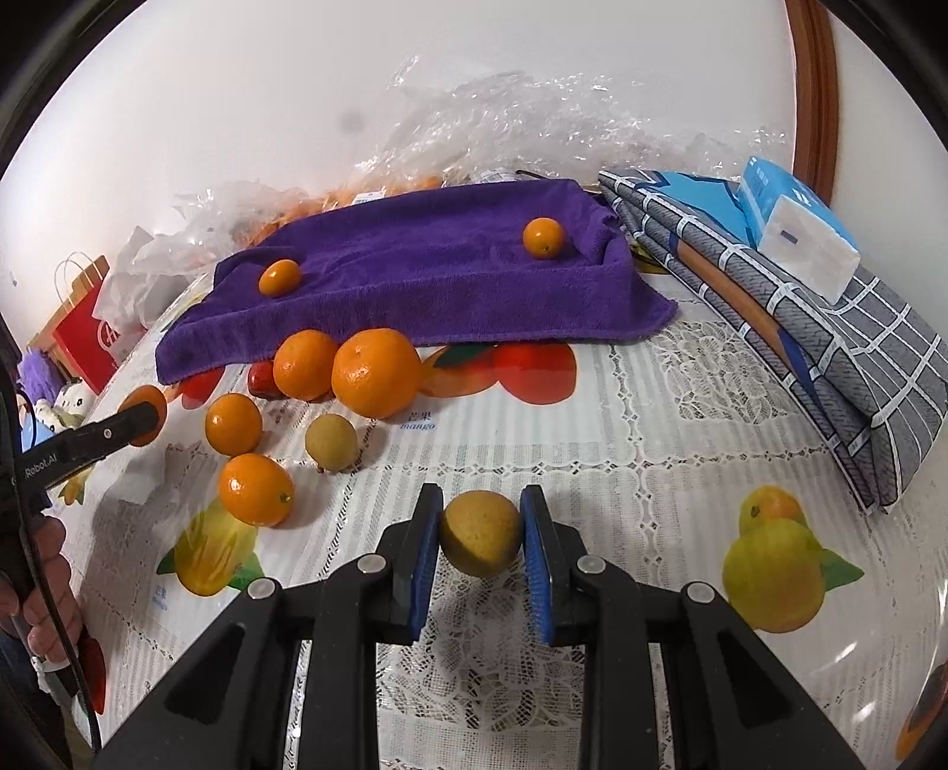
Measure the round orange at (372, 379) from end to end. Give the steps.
True size ≈ 4.1 cm
Edge pixels: (356, 413), (397, 331)
Size in pixels = √((397 - 356)² + (413 - 331)²) = 92 px
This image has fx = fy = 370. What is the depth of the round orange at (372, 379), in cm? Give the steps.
Depth = focal length × true size / size in pixels = 370 × 4.1 / 92 = 16.5 cm
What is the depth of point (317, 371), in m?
0.178
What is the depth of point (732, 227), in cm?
22.2
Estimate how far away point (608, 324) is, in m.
0.180
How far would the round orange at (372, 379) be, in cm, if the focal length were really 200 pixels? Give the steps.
Depth = focal length × true size / size in pixels = 200 × 4.1 / 92 = 8.9 cm
